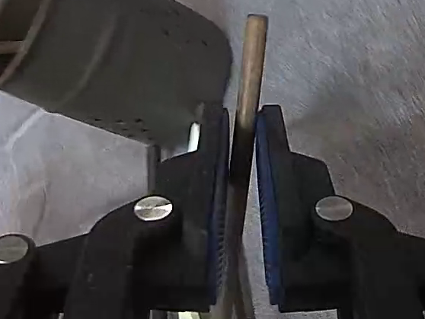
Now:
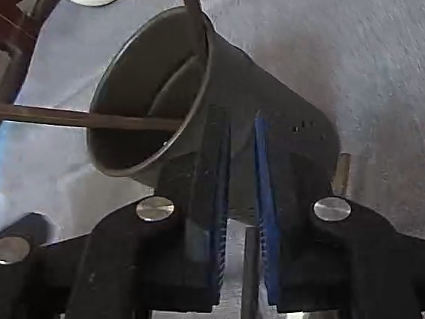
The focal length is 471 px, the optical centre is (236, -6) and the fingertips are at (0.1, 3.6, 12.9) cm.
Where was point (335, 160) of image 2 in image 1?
[227, 68]
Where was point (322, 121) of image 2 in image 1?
[211, 31]
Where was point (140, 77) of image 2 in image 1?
[24, 10]
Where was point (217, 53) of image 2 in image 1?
out of view
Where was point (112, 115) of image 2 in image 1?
[3, 41]
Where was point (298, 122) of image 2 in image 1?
[171, 26]
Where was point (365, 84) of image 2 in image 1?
out of view
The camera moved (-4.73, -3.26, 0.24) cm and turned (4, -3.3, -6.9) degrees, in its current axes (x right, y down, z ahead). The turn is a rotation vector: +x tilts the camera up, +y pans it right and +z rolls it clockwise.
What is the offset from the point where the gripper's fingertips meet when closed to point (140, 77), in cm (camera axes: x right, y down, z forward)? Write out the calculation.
Match in image 1: (24, 10)
Lens distortion: too large to triangulate
Depth by eye: about 22.7 cm
Right of the camera = (x - centre x) * depth / focal length = (140 - 236) * 22.7 / 471 = -4.6 cm
Down from the camera = (y - centre y) * depth / focal length = (77 - (-6)) * 22.7 / 471 = 4.0 cm
Offset = (right, down, depth) - fingertips = (-4.6, 4.0, 22.7) - (0.1, 3.6, 12.9) = (-4.7, 0.4, 9.8) cm
Between the fingers? no
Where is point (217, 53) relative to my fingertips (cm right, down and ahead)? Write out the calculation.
Match in image 1: out of view, so can't triangulate
Depth by eye: about 18.5 cm
Right of the camera = (x - centre x) * depth / focal length = (217 - 236) * 18.5 / 471 = -0.7 cm
Down from the camera = (y - centre y) * depth / focal length = (53 - (-6)) * 18.5 / 471 = 2.3 cm
Offset = (right, down, depth) - fingertips = (-0.7, 2.3, 18.5) - (0.1, 3.6, 12.9) = (-0.8, -1.3, 5.6) cm
Between the fingers? no
